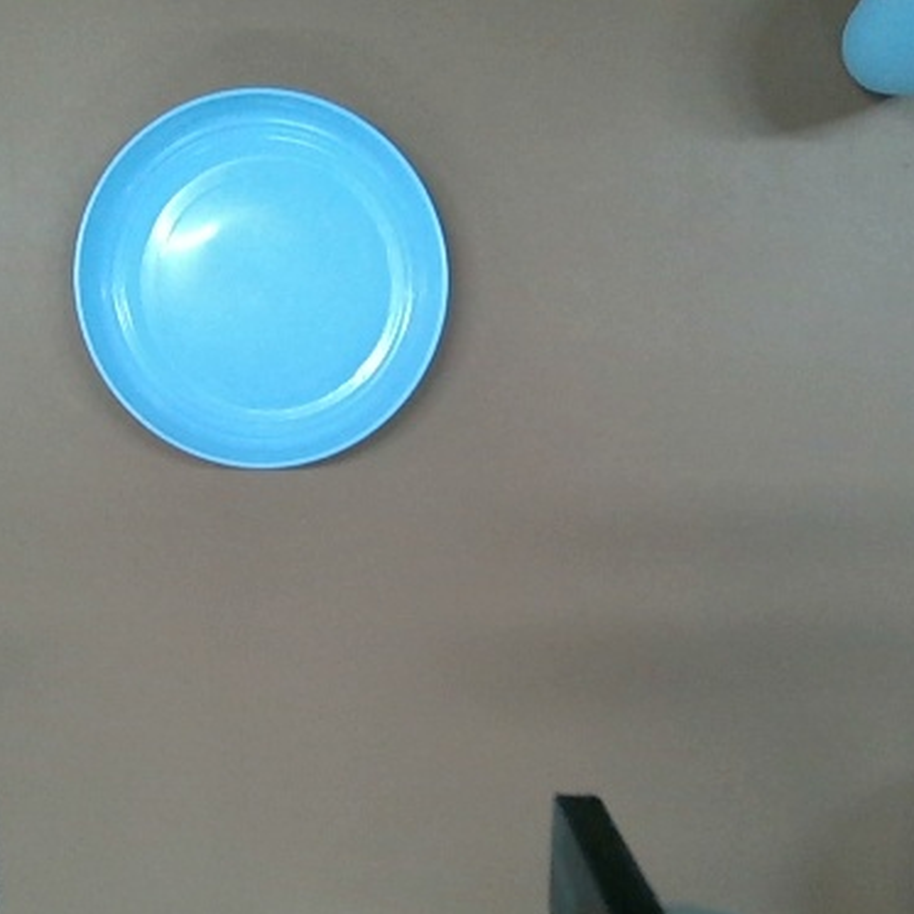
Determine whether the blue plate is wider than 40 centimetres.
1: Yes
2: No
2
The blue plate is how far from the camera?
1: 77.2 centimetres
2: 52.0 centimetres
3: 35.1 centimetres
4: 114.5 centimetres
2
